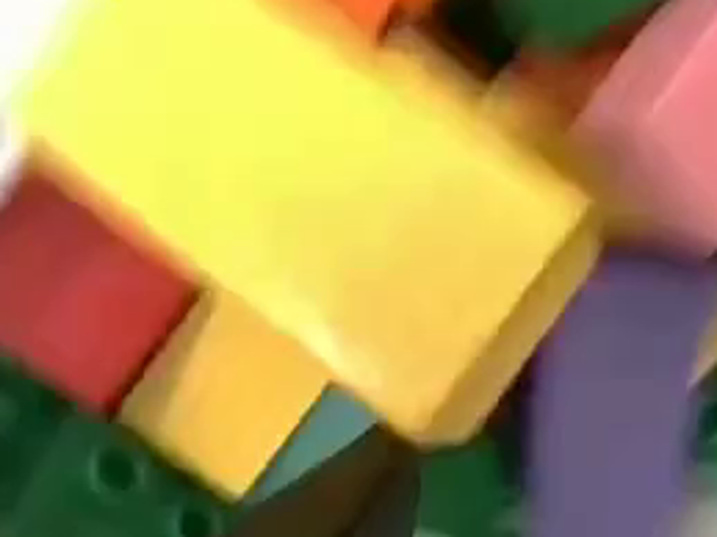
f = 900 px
The long yellow block at column 314, row 167 is approximately three centimetres in width.
The longest visible dimension of the long yellow block at column 314, row 167 is six centimetres.
The long purple block at column 607, row 444 lies at roughly fourteen centimetres from the camera.
